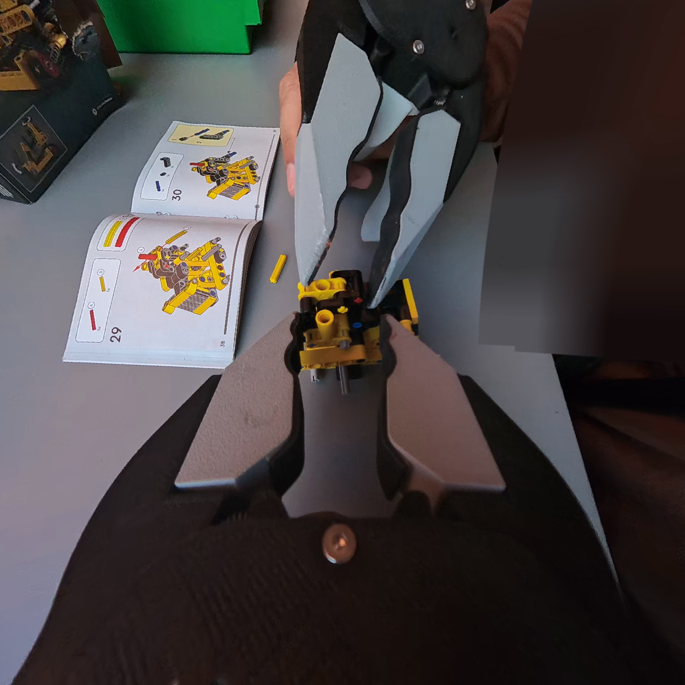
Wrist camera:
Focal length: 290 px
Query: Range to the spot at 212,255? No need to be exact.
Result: The spot at 212,255 sits about 19 cm away.
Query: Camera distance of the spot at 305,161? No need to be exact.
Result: 12 cm.
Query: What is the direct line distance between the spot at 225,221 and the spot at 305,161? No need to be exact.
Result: Straight line: 12 cm.
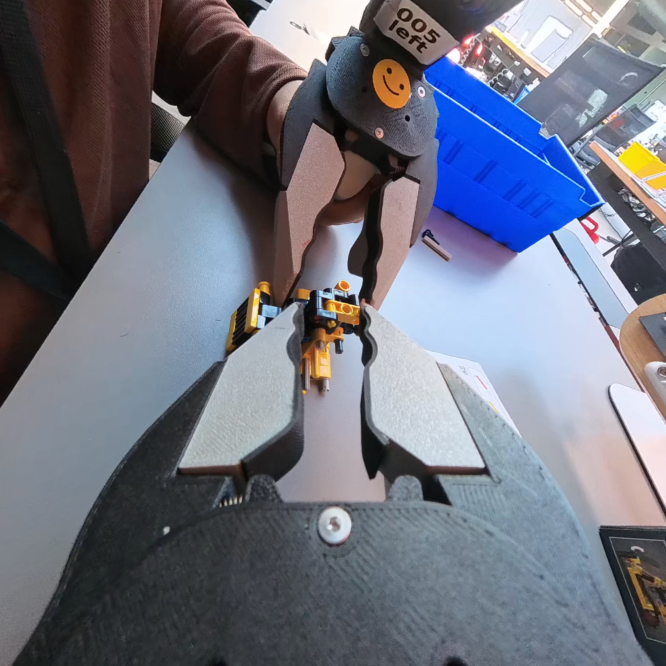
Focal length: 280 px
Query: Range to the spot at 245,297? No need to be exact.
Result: The spot at 245,297 sits about 20 cm away.
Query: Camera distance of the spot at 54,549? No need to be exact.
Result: 11 cm.
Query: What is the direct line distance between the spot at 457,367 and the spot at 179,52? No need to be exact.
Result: Straight line: 35 cm.
